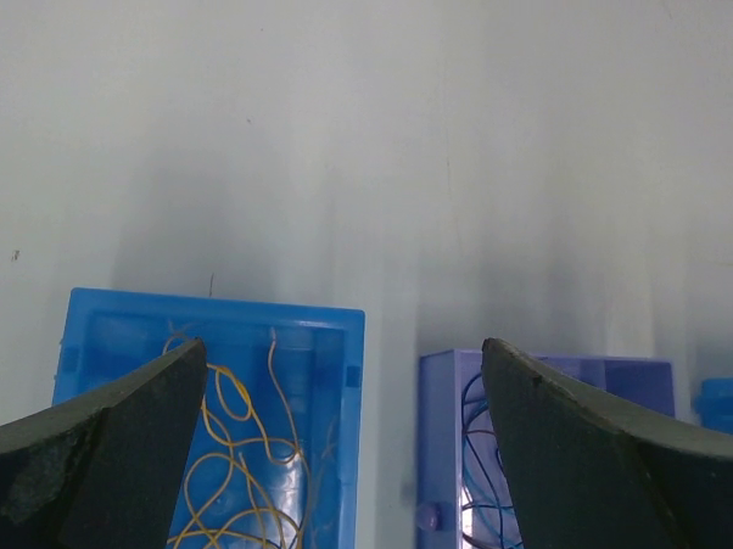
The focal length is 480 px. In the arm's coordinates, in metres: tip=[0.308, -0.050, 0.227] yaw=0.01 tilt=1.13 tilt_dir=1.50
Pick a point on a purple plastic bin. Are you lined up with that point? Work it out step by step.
Purple plastic bin: pixel (642, 382)
Spot straight below the gripper: (297, 386)
Error right in the image ≈ 0.258 m
Error up in the image ≈ 0.001 m
Image right, in the arm's axes = (cos(yaw), sin(yaw)) = (cos(0.01), sin(0.01)) = (1.000, 0.010)
Image up, in the arm's axes = (-sin(yaw), cos(yaw)) = (-0.010, 1.000)
Move = error right × image right + error up × image up = 0.258 × (1.000, 0.010) + 0.001 × (-0.010, 1.000) = (0.258, 0.004) m
Goal = tip + move = (0.308, -0.050) + (0.258, 0.004) = (0.566, -0.046) m
Length of the move = √(0.258² + 0.004²) = 0.258 m
Lined up (within 0.02 m)? 0.258 ≥ 0.02, so no
